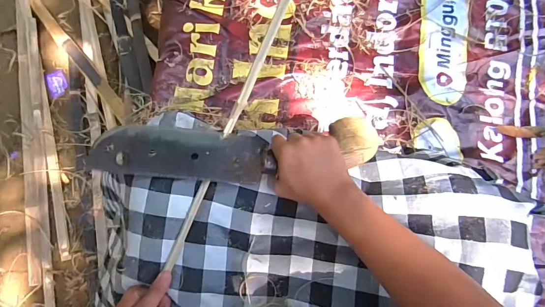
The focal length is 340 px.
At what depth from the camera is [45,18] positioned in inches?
40.38

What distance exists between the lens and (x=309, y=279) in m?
0.45

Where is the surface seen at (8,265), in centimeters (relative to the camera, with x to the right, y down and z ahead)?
(-77.7, 33.1, 99.7)

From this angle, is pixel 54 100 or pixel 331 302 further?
pixel 54 100

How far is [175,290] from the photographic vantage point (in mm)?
429

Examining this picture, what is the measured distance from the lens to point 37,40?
1.06m

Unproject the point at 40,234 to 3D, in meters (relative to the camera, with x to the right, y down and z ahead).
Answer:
(-0.686, 0.240, 1.000)

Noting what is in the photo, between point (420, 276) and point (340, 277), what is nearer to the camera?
point (420, 276)

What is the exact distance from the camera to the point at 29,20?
1.05m

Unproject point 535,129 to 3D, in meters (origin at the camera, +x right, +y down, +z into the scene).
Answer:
(0.511, -0.047, 0.657)

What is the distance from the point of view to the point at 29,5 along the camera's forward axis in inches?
41.69

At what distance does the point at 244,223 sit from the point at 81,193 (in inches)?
30.85

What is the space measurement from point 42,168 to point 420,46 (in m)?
1.09

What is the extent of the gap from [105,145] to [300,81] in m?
0.38

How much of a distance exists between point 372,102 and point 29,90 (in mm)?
1023

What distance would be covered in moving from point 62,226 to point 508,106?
118.8cm

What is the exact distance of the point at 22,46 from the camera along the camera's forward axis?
3.483ft

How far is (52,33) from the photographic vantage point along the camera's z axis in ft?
3.34

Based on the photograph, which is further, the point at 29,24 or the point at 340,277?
the point at 29,24

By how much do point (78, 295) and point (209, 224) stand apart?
0.80 m

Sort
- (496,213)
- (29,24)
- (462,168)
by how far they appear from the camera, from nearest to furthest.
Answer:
(496,213) < (462,168) < (29,24)

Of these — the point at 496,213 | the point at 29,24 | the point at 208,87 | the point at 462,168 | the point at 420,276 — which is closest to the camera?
the point at 420,276

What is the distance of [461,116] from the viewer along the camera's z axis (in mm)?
686
